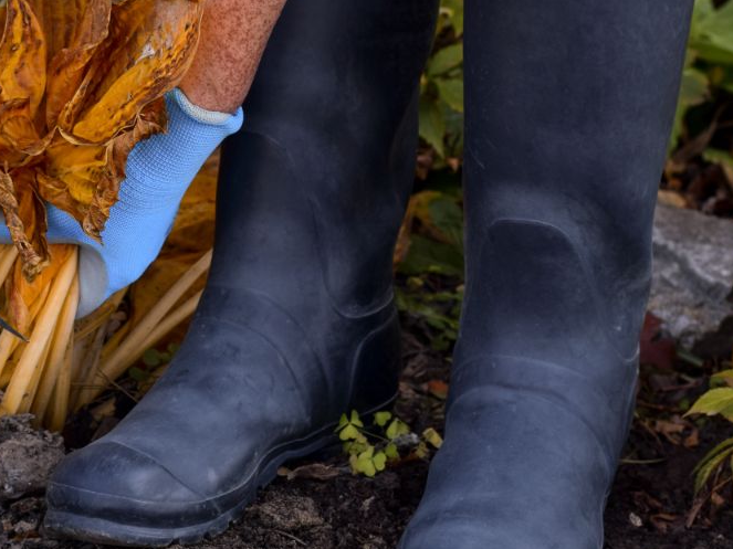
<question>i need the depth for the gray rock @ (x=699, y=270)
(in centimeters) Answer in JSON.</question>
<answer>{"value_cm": 154.7}</answer>
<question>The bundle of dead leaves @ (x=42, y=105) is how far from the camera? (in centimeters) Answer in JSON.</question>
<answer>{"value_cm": 118.5}</answer>
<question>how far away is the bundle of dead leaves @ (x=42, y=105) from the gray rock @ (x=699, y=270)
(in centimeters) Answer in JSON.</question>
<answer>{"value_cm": 59.4}</answer>
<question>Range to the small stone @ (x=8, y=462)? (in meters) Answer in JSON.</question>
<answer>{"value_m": 1.224}</answer>
